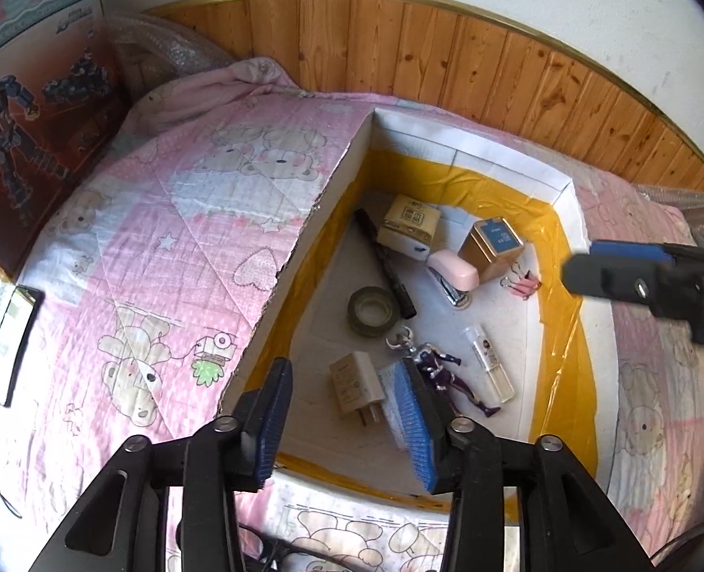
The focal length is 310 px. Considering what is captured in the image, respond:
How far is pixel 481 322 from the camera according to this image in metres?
0.29

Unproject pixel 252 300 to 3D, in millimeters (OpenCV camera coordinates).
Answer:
(-96, 14, 286)

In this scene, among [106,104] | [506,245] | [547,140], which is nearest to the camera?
[506,245]

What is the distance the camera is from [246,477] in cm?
6.3

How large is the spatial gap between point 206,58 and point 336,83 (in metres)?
0.26

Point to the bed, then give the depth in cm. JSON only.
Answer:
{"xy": [155, 234], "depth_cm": 32.0}

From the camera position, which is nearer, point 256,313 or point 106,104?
point 256,313

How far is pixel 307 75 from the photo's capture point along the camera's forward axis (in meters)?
0.49

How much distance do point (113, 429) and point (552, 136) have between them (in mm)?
851

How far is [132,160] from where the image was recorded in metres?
0.37

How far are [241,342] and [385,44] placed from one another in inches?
20.89

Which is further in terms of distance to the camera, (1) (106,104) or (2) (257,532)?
(1) (106,104)

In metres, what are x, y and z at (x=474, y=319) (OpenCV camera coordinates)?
(0.124, 0.033, 0.293)

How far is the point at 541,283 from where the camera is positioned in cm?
28.9

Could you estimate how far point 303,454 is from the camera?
21.7cm

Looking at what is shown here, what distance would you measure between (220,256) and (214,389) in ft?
0.47

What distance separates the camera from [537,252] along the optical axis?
0.31m

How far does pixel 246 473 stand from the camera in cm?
6.3
